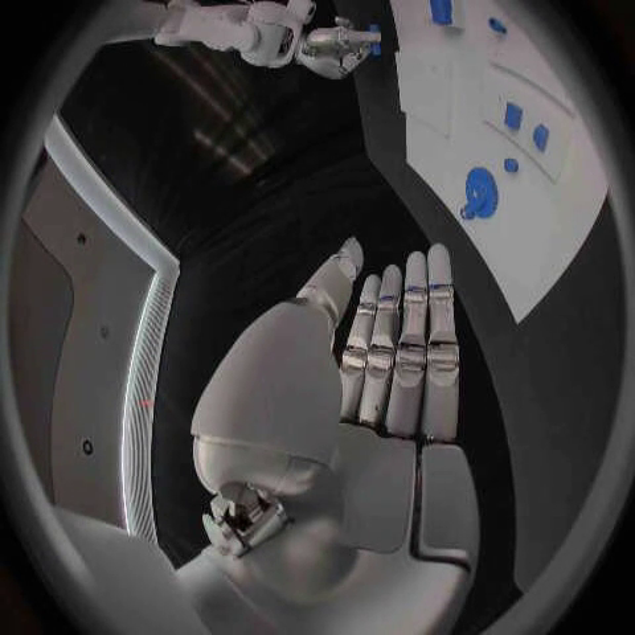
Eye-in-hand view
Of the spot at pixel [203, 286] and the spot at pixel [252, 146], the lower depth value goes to the spot at pixel [252, 146].
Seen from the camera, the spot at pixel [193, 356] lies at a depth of one hundred three centimetres.
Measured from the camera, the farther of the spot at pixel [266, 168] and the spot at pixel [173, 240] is the spot at pixel [173, 240].
